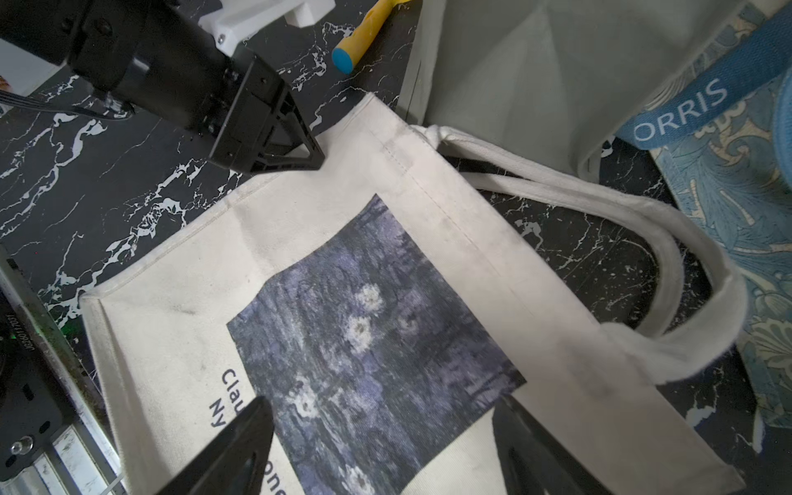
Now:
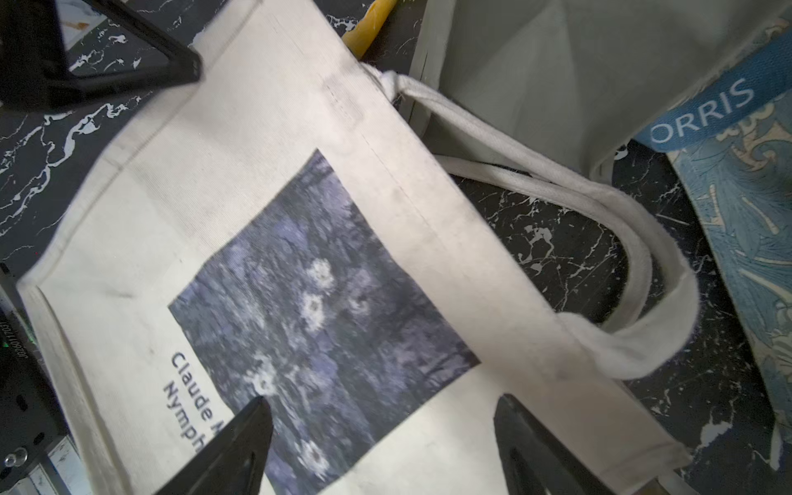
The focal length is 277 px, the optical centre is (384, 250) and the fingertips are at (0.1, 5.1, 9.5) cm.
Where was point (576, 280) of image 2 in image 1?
[565, 271]
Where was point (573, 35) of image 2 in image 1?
[557, 39]
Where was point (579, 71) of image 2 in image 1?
[560, 71]
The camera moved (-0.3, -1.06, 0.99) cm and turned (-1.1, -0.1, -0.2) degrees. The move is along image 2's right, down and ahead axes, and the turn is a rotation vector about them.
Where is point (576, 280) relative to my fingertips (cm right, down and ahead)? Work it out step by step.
Match in image 1: (565, 271)
Lens distortion: small, but non-square pixels can throw off triangulation
Estimated depth ~ 24.6 cm
Right of the camera ~ 17.1 cm
Down from the camera ~ 2.4 cm
Offset = (right, down, depth) - fingertips = (17.1, 2.4, 24.6) - (0.1, 5.1, 9.5) = (17.0, -2.7, 15.1) cm
If I closed now, would that point be between the fingertips? no
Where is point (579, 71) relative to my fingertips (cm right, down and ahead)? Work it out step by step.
Match in image 1: (560, 71)
Lens distortion: small
With the camera's turn undone = (560, 71) rotated by (1.1, 0.1, 0.2) degrees = (564, 64)
Disparity in x = 564 - 579 = -15 px
Pixels from centre = 564 - 384 = 180 px
Depth = (focal length * move right - pixels from centre * move ahead) / disparity = (277 * (-0.3) - 180 * 0.99) / (-15) = (-83.1 - 178.2) / (-15) = -261.3 / (-15) = 17.4 cm
Right of the camera ~ 12.3 cm
Down from the camera ~ -10.5 cm
Offset = (right, down, depth) - fingertips = (12.3, -10.5, 17.4) - (0.1, 5.1, 9.5) = (12.2, -15.6, 7.9) cm
If I closed now, would that point be between the fingertips? no
